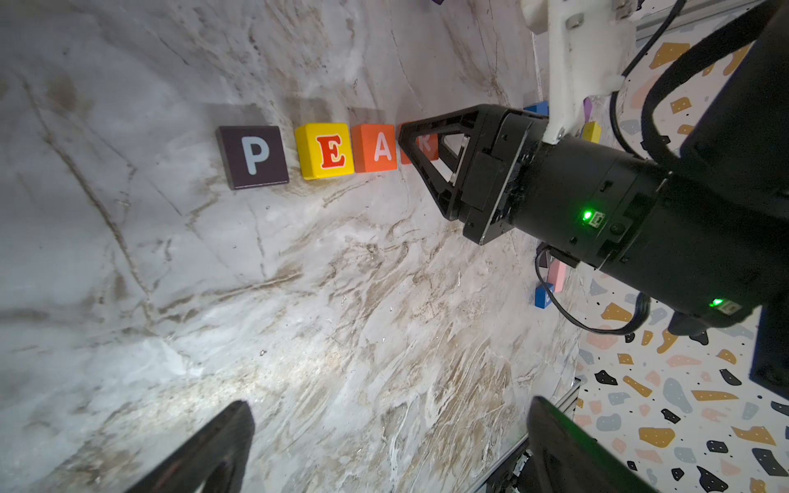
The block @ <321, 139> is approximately 0.032 m in width.
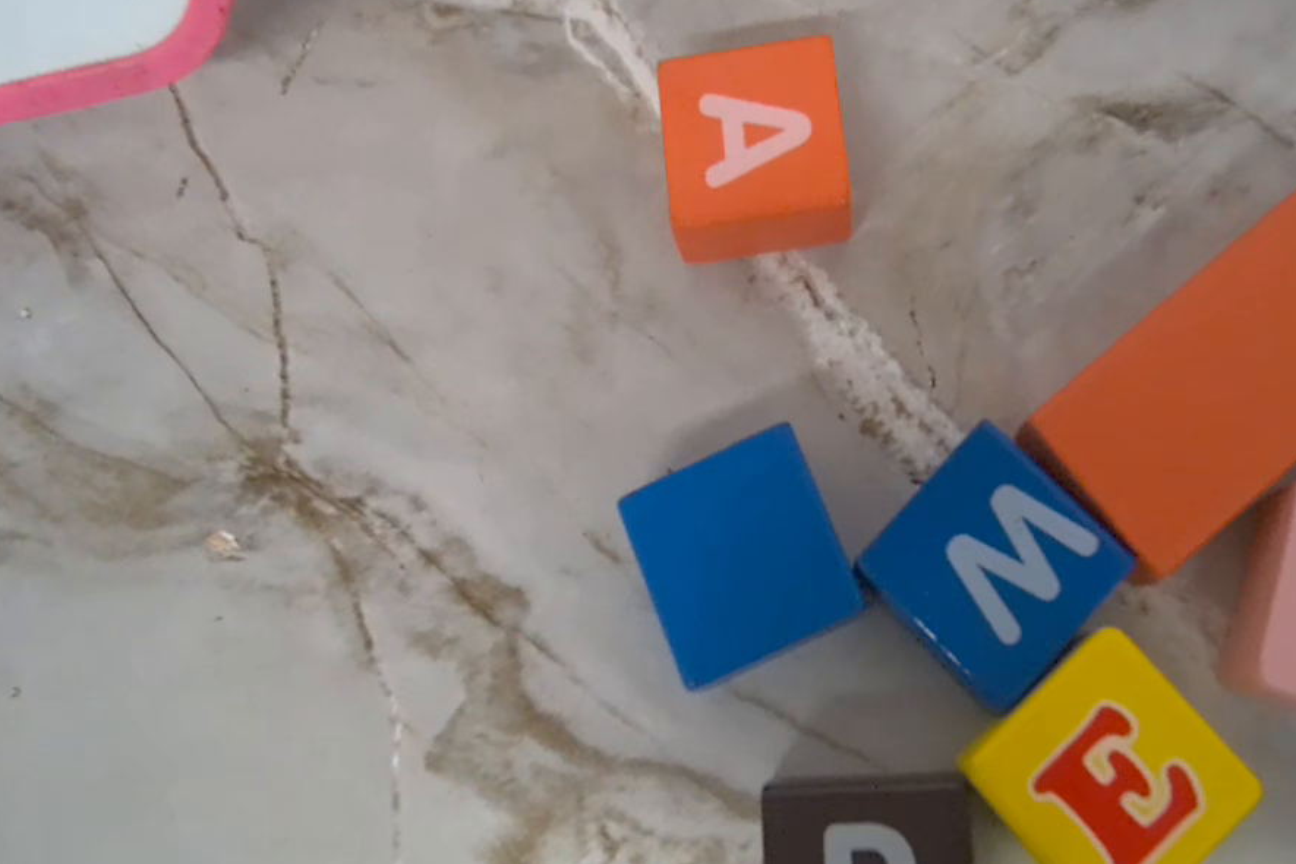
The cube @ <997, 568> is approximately 0.030 m in width.
